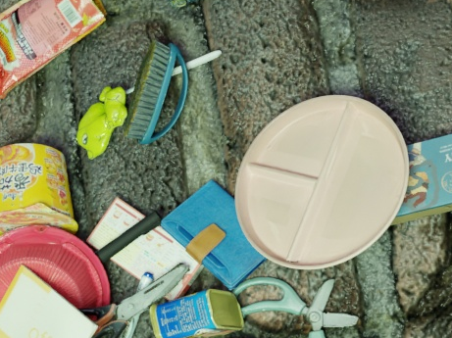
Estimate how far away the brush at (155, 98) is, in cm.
124.6
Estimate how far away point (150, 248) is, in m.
1.218
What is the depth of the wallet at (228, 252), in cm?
118.6
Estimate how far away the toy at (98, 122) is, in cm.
127.3
